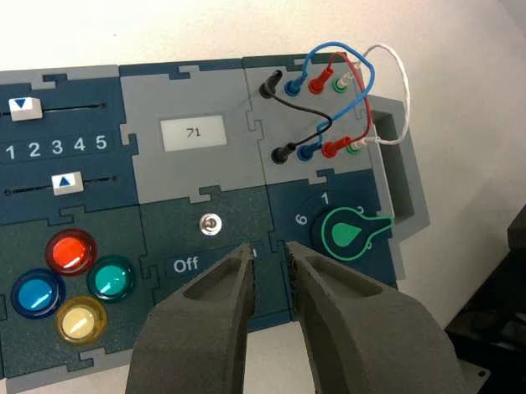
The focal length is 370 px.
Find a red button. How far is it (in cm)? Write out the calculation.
Location: (70, 251)
Opposite edges: (71, 229), (71, 274)
Size in the image = 274 − 229 = 45 px
True size ≈ 3.1 cm
Distance = focal length × true size ÷ size in the image = 370 × 3.1 ÷ 45 = 25.5 cm
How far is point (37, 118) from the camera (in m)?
0.258
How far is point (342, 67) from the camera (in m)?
0.324
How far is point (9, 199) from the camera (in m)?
0.246
